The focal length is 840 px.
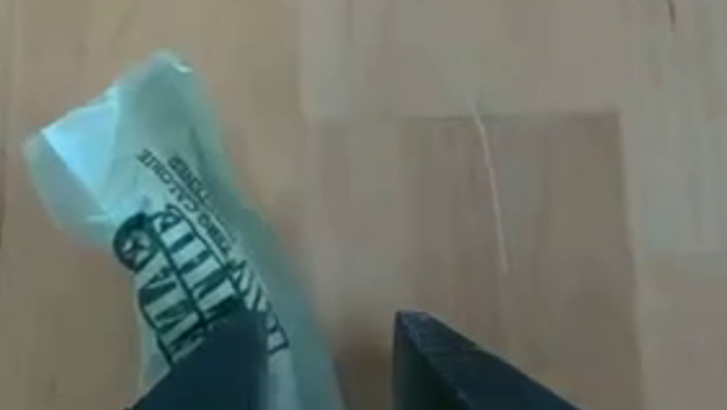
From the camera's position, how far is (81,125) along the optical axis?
4.24 inches

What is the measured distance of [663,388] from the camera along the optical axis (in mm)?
111

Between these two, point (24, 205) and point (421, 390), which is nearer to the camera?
point (421, 390)

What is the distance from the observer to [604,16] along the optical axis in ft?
0.397

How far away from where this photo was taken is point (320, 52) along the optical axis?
12.0cm

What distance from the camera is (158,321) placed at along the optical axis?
101mm

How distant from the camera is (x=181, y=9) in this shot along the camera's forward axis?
122 mm

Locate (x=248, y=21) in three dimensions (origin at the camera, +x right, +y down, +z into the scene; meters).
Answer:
(-0.017, -0.027, 0.122)

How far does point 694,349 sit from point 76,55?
94 mm

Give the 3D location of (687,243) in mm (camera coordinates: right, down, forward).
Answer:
(42, 5, 115)

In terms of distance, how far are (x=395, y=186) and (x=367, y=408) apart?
0.098 ft

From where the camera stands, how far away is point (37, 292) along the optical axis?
0.114m

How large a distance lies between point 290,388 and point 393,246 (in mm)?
24

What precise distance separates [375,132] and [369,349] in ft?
0.097

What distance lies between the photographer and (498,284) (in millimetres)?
114

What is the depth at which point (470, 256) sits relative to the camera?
0.115m

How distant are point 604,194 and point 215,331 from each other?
0.055 m

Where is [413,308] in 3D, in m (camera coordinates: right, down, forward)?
(0.006, 0.014, 0.113)

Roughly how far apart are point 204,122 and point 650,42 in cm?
6.2

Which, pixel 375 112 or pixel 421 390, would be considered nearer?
pixel 421 390
